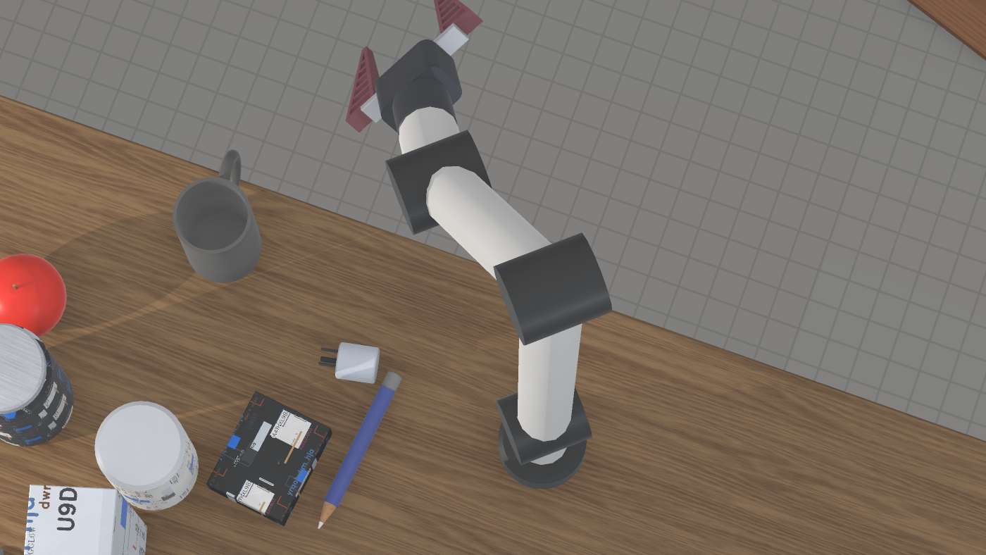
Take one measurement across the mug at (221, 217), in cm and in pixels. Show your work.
True size ~ 6.9 cm
Edge pixels: (175, 230), (251, 210)
Size in pixels = sqrt((251 - 175)**2 + (230 - 210)**2) = 79 px
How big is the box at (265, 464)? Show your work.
True size ~ 9.1 cm
Edge pixels: (244, 506), (294, 410)
Size in pixels = sqrt((294 - 244)**2 + (506 - 410)**2) = 108 px
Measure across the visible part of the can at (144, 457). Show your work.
True size ~ 7.2 cm
Edge pixels: (110, 482), (183, 429)
Size in pixels = sqrt((183 - 110)**2 + (482 - 429)**2) = 90 px
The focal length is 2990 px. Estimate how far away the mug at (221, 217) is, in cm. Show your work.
Depth = focal length * true size / size in pixels = 2990 * 6.9 / 79 = 261.2 cm
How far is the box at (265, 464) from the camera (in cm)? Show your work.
Depth = focal length * true size / size in pixels = 2990 * 9.1 / 108 = 251.9 cm
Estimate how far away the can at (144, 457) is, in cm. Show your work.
Depth = focal length * true size / size in pixels = 2990 * 7.2 / 90 = 239.2 cm
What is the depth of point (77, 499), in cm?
231.2
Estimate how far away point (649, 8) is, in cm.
346.1
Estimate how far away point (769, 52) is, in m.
3.449
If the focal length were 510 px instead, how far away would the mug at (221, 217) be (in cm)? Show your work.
Depth = focal length * true size / size in pixels = 510 * 6.9 / 79 = 44.5 cm
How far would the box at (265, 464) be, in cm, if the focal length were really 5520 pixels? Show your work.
Depth = focal length * true size / size in pixels = 5520 * 9.1 / 108 = 465.1 cm
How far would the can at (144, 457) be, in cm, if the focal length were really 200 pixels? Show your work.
Depth = focal length * true size / size in pixels = 200 * 7.2 / 90 = 16.0 cm
